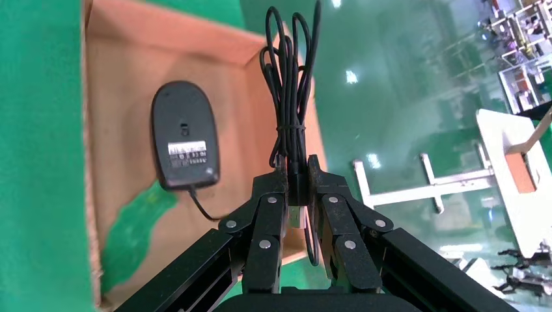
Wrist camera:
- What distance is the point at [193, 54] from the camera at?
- 12.3 inches
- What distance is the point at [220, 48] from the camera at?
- 12.5 inches
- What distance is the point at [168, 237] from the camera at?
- 10.1 inches
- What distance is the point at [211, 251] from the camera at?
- 3.4 inches
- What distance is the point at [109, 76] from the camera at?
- 10.1 inches
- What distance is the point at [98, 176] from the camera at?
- 9.2 inches
